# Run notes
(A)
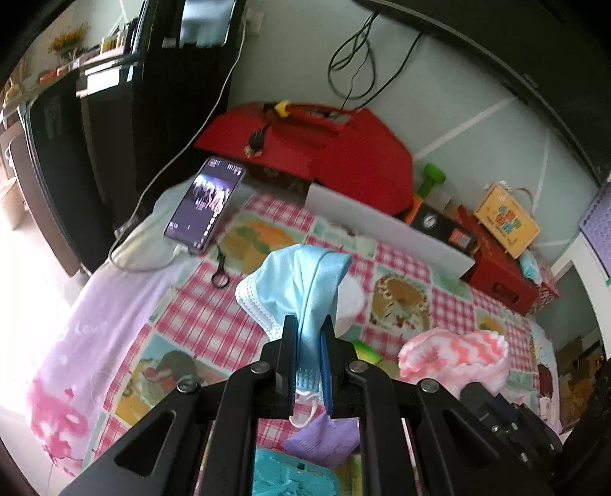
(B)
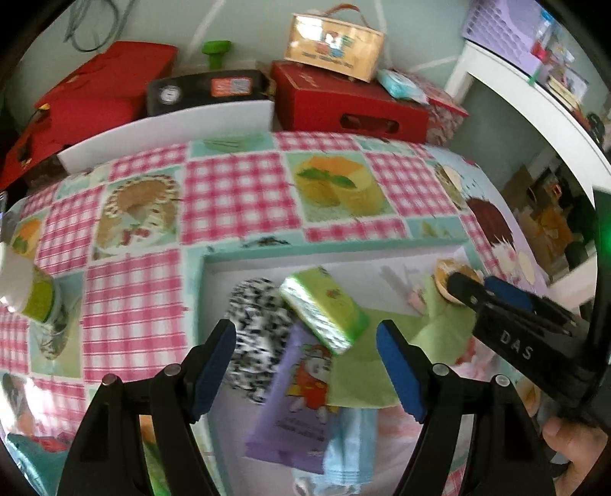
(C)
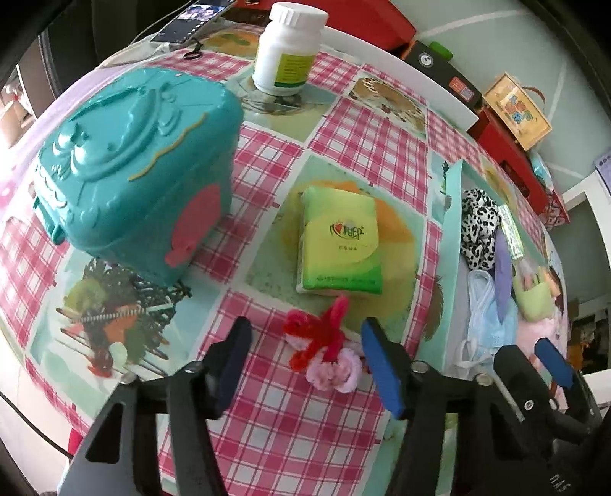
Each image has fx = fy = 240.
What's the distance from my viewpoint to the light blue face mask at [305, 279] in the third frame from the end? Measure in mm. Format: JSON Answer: {"estimate_mm": 114}
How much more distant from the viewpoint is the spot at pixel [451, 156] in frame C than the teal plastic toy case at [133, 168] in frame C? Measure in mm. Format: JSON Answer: {"estimate_mm": 202}
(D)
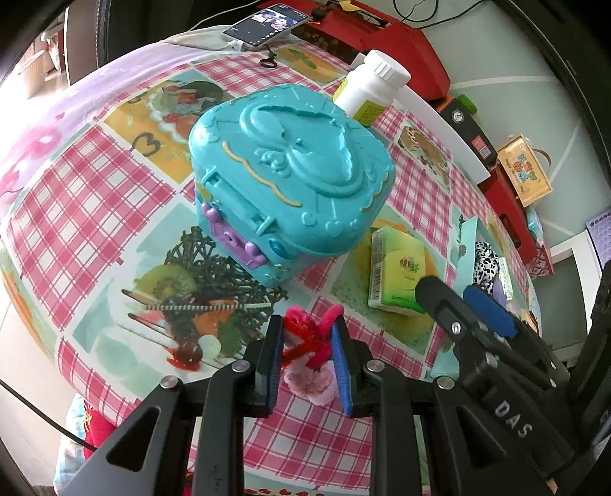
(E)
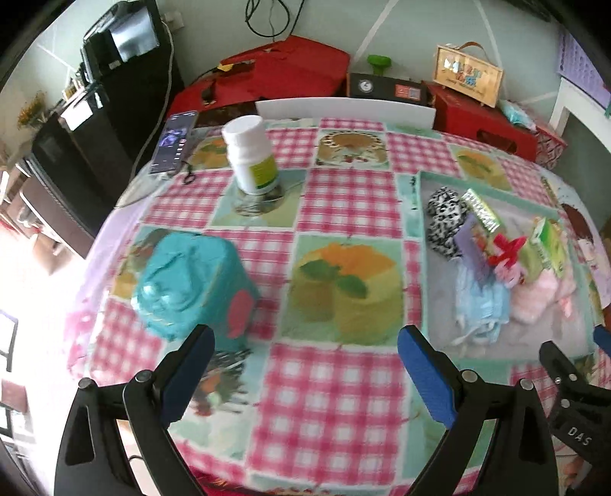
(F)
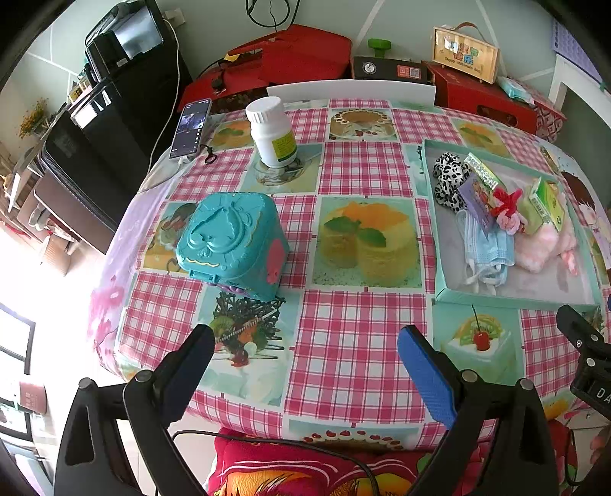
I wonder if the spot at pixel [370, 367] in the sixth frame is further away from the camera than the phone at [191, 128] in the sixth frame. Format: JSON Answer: {"estimate": false}
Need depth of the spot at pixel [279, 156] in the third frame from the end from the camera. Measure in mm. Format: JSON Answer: {"estimate_mm": 72}
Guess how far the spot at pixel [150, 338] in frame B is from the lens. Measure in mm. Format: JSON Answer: {"estimate_mm": 160}
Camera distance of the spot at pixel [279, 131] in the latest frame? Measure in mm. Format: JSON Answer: {"estimate_mm": 275}
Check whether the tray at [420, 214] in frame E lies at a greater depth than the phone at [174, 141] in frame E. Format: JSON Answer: {"estimate": false}
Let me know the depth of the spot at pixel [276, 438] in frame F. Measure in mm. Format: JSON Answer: {"estimate_mm": 170}
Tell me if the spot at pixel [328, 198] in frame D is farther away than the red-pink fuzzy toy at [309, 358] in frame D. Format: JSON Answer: {"estimate": false}
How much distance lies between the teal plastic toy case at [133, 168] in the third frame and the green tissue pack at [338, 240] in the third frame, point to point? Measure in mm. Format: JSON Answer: {"estimate_mm": 105}
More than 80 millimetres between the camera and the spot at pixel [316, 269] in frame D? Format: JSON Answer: {"estimate": true}
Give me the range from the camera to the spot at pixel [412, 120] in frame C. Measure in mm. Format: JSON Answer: {"estimate_mm": 251}
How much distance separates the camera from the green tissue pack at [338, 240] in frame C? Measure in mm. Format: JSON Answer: {"estimate_mm": 128}
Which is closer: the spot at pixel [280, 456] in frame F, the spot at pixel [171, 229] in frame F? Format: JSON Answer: {"estimate": "spot at pixel [280, 456] in frame F"}
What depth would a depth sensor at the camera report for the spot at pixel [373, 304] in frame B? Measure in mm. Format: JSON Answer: {"estimate_mm": 206}
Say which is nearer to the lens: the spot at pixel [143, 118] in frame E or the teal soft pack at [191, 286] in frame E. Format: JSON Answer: {"estimate": "teal soft pack at [191, 286] in frame E"}
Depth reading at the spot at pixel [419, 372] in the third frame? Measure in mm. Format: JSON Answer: {"estimate_mm": 70}
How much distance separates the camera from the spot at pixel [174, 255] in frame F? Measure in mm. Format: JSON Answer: {"estimate_mm": 281}
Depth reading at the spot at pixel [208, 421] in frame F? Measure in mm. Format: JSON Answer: {"estimate_mm": 193}
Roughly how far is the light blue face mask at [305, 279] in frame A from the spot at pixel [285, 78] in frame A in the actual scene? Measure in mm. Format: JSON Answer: {"estimate_mm": 694}
